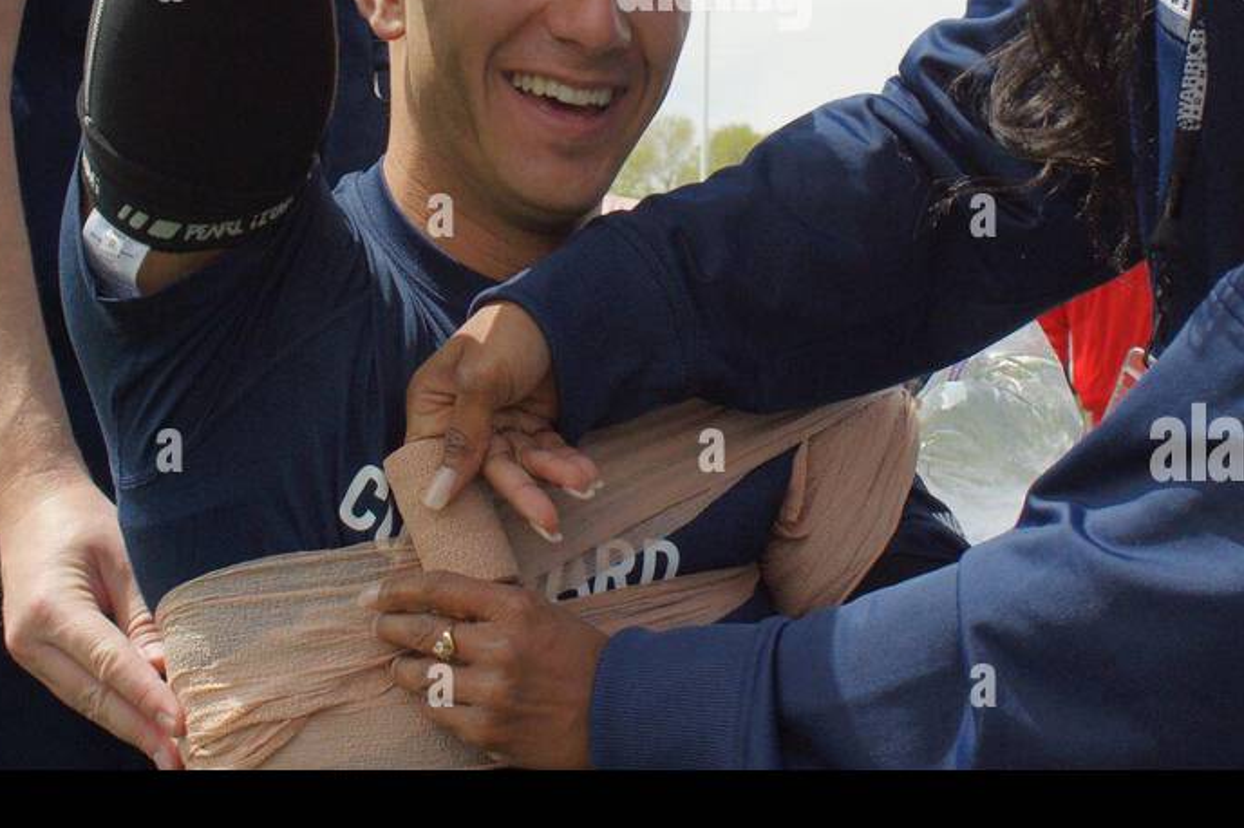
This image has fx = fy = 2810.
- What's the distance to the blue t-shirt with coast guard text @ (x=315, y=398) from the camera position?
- 138.2 centimeters
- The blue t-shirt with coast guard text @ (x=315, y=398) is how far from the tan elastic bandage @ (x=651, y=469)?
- 17.7 centimeters
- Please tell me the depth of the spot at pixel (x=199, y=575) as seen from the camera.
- 136.1 centimeters
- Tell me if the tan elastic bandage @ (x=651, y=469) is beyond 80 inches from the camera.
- no
